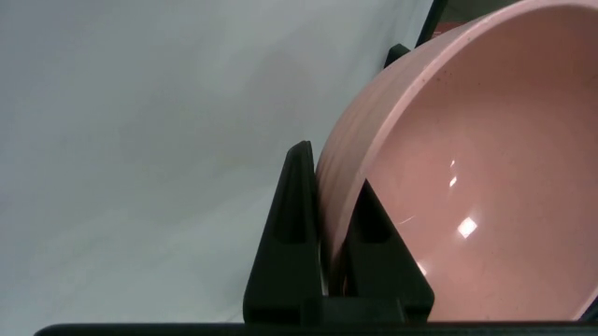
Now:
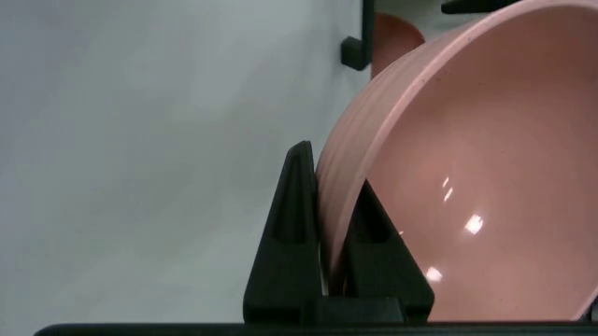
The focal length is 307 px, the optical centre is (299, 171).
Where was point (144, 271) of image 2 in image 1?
[155, 233]
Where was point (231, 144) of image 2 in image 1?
[277, 122]
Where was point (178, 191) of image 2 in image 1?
[214, 159]
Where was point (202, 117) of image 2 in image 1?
[263, 86]
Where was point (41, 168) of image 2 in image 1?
[99, 100]
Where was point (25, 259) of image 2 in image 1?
[51, 195]
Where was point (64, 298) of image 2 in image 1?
[73, 245]
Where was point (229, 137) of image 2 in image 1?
[278, 114]
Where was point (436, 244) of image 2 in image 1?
[475, 268]
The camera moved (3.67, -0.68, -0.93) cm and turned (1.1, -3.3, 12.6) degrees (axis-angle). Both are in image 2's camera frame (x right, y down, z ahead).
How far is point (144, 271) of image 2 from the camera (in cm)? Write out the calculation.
Match in image 1: (155, 233)
Lens distortion: small
Without the rotation = (155, 233) rotated by (-1.1, 3.3, -12.6) degrees = (192, 265)
Shift in x = 192 − 144 = 48 px
Pixels from centre = 192 − 299 = -107 px
Depth = (focal length × move right − pixels from centre × move ahead) ÷ shift = (307 × 3.67 − (-107) × (-0.93)) ÷ 48 = (1126.69 − 99.51) ÷ 48 = 1027.18 ÷ 48 = 21.4 cm
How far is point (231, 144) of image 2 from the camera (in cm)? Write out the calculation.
Match in image 1: (277, 122)
Lens distortion: small
Without the rotation = (277, 122) rotated by (-1.1, 3.3, -12.6) degrees = (285, 132)
Shift in x = 285 − 231 = 54 px
Pixels from centre = 285 − 299 = -14 px
Depth = (focal length × move right − pixels from centre × move ahead) ÷ shift = (307 × 3.67 − (-14) × (-0.93)) ÷ 54 = (1126.69 − 13.02) ÷ 54 = 1113.67 ÷ 54 = 20.6 cm
